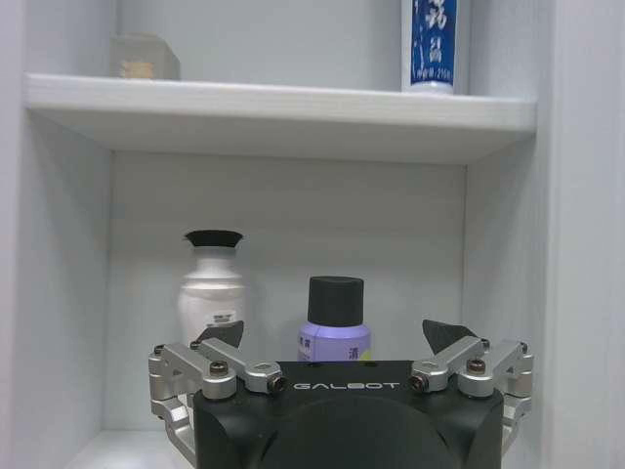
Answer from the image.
Where along the depth axis is the spot at (250, 106), counting from the camera? Give it in cm. -> 19.6
If you stretched a string from the spot at (603, 438) straight to the spot at (497, 133), how long would it be? Give it in cm. -> 15.4
Camera distance of the spot at (354, 73)? Give it in cm. -> 28.4
More than 10 cm between the camera and the spot at (13, 255)? -> yes
Who's farther from the camera here, the spot at (497, 133) or the spot at (130, 372)? -> spot at (130, 372)
